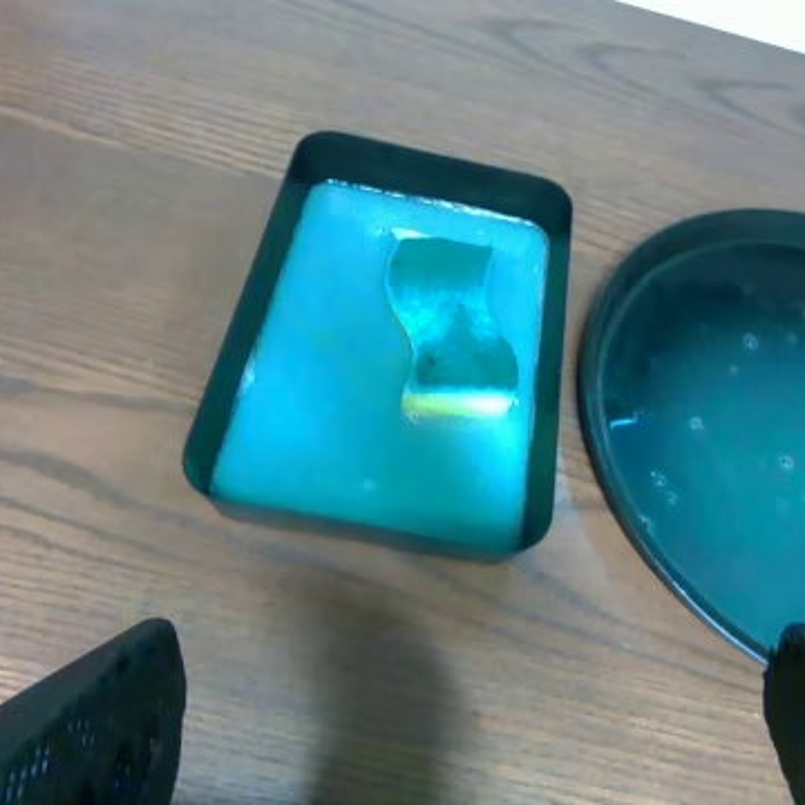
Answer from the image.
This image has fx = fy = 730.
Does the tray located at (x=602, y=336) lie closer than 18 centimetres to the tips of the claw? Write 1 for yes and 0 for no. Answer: 0
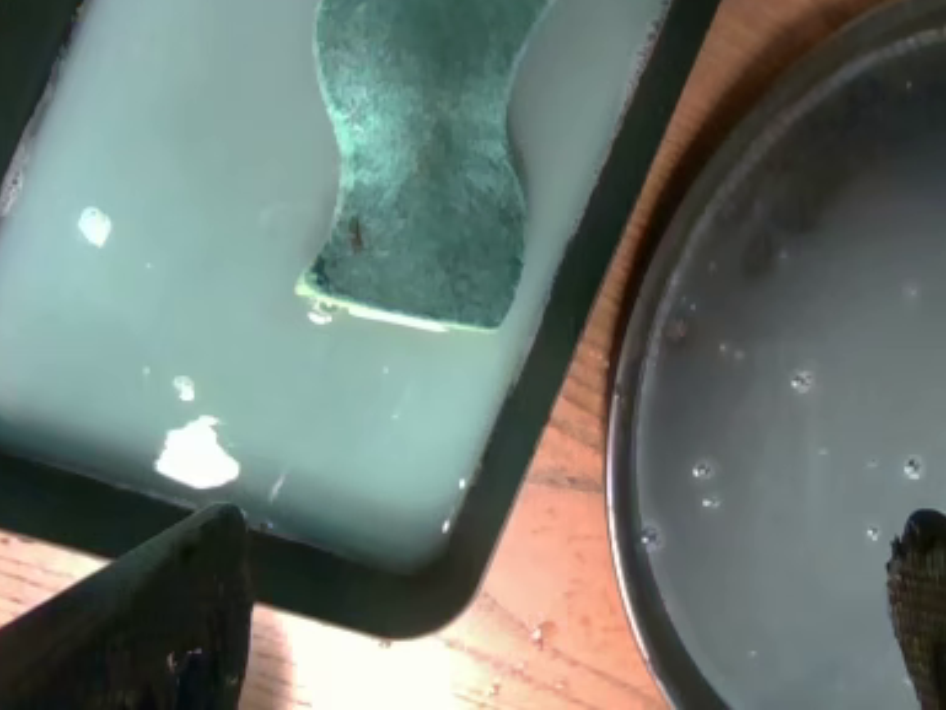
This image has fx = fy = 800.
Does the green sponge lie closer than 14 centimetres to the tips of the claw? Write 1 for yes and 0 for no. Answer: 0
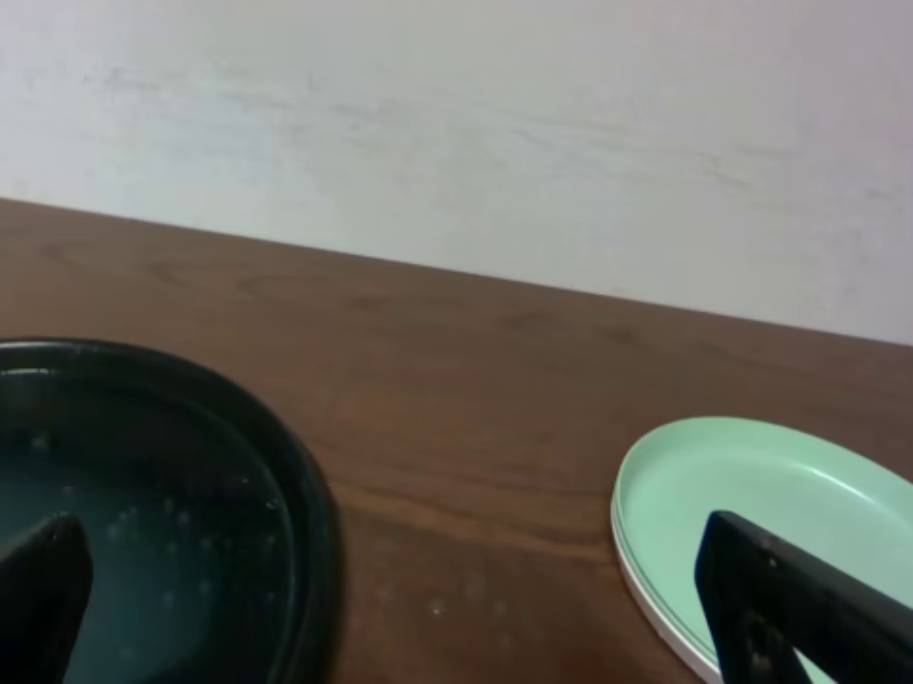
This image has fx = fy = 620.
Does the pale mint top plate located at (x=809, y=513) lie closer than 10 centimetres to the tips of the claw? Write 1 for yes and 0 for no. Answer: 0
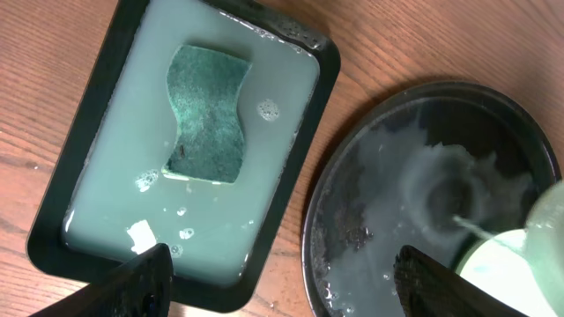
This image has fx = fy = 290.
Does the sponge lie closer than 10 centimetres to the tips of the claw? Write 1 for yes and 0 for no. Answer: 0
